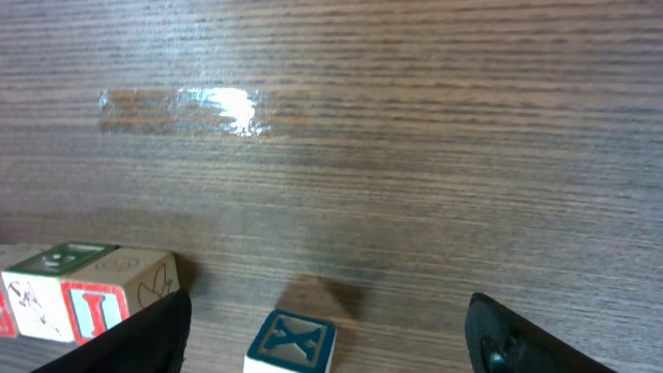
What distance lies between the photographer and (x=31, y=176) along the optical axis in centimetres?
15.6

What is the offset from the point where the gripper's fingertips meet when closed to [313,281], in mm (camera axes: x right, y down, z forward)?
(-6, 5, 44)

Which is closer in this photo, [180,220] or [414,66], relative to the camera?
[414,66]

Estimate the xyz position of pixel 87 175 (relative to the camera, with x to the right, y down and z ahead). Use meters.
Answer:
(-0.108, -0.004, 0.149)

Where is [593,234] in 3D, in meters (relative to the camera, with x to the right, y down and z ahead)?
(0.090, 0.017, 0.113)

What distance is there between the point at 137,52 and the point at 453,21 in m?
0.117

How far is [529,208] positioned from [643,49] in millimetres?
56

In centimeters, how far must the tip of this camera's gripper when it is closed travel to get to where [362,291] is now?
4.4

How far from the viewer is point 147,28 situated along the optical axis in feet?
0.418

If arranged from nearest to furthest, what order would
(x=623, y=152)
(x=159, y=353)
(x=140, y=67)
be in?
(x=159, y=353) → (x=623, y=152) → (x=140, y=67)

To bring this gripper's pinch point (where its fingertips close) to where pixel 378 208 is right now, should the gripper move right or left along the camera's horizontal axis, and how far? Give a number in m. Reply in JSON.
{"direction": "right", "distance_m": 0.019}

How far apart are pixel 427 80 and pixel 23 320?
0.184 m

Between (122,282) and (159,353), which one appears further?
(122,282)

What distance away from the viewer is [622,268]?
0.114 metres

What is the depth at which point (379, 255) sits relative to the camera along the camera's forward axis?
0.428 ft

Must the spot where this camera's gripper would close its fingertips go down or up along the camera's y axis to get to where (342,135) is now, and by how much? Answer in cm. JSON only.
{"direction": "up", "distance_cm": 5.3}

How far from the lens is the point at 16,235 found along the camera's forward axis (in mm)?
167

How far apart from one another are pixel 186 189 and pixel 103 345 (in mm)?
84

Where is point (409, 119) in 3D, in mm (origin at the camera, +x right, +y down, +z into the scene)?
(28, -23, 116)

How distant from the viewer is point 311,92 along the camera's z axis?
12.1 centimetres

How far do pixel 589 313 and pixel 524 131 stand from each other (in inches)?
2.80

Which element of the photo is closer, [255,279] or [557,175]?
[557,175]

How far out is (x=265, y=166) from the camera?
5.16 inches

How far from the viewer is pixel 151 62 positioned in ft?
0.428

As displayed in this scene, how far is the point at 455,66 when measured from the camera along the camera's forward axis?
110 mm

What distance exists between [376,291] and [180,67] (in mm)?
116

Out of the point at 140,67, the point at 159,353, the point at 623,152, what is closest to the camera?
the point at 159,353
